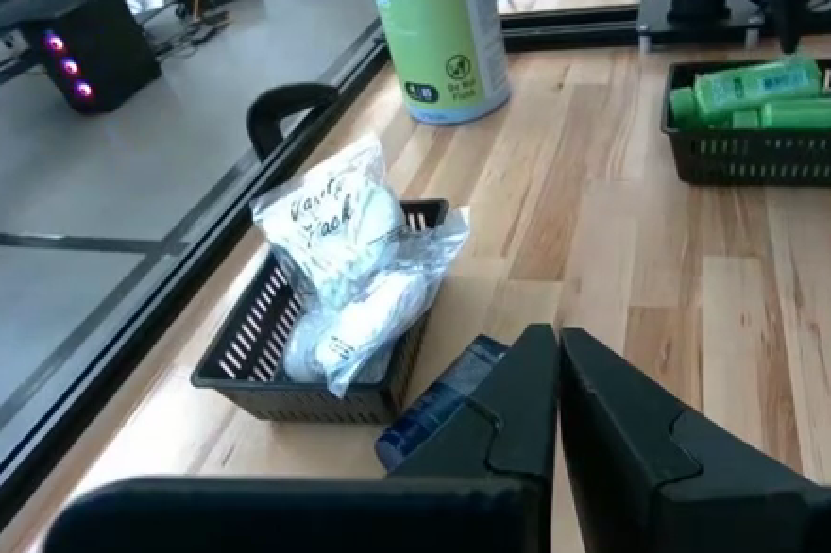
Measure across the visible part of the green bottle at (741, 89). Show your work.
Real span ~ 8.3 cm
Endpoints: (696, 101), (818, 71)
Span in pixels = sqrt((818 - 696)**2 + (101 - 71)**2) = 126 px
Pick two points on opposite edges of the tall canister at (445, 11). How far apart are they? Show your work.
Real span ~ 10.6 cm
Endpoints: (382, 22), (496, 4)
Span in pixels = sqrt((496 - 382)**2 + (22 - 4)**2) = 115 px
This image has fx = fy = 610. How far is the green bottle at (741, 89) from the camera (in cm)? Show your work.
Distance = focal length * real span / span in pixels = 610 * 8.3 / 126 = 40.2 cm
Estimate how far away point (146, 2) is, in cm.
401.3
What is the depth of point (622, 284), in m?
0.402
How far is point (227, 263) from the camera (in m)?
0.495
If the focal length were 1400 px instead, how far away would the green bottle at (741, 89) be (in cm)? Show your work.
Distance = focal length * real span / span in pixels = 1400 * 8.3 / 126 = 92.2 cm
